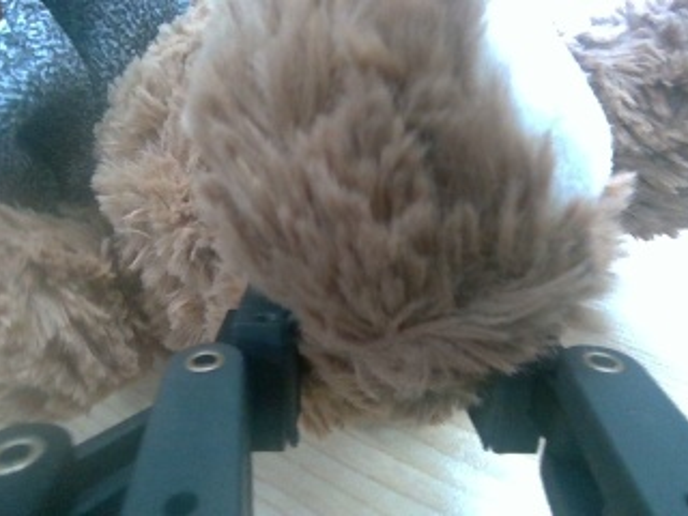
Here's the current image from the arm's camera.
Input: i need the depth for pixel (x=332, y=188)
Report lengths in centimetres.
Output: That's 6.6 centimetres.
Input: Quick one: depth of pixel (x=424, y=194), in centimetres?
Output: Its depth is about 6.4 centimetres.
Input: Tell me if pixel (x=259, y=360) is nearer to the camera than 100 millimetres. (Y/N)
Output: Y
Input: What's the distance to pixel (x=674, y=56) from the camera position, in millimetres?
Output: It's roughly 86 millimetres from the lens.
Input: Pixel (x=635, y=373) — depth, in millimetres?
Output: 69 millimetres or so.
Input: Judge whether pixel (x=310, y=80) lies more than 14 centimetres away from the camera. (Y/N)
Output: N
